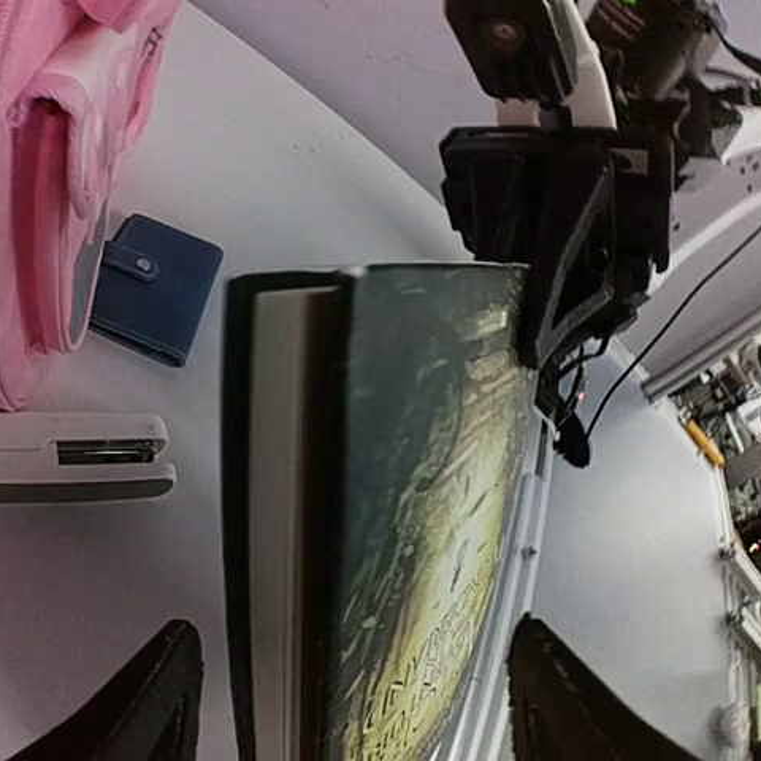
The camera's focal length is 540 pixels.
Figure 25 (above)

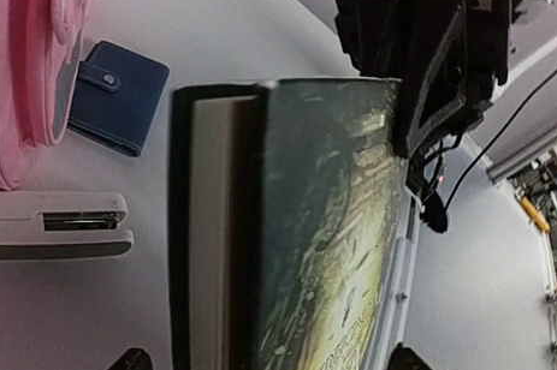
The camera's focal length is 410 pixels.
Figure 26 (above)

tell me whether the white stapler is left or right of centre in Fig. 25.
left

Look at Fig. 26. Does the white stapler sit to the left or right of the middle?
left

